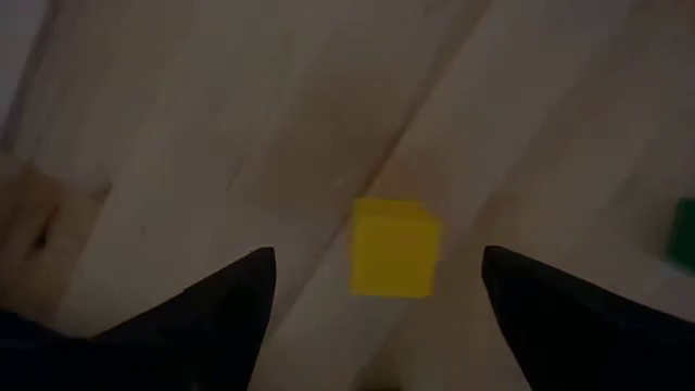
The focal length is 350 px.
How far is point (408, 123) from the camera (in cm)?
14.0
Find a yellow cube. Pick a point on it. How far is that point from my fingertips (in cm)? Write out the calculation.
Where the fingertips would meet: pixel (382, 260), depth: about 11.0 cm
Yellow cube: pixel (395, 247), depth: about 12.1 cm
Forward = object depth - fingertip depth = 12.1 - 11.0 = 1.1 cm
Right of the fingertips: about 0.6 cm
Down from the fingertips: about -0.2 cm
Total distance = sqrt(forward^2 + right^2 + down^2) = sqrt(1.1^2 + 0.6^2 + (-0.2)^2) = 1.3 cm
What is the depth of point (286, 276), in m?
0.157
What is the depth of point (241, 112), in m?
0.137
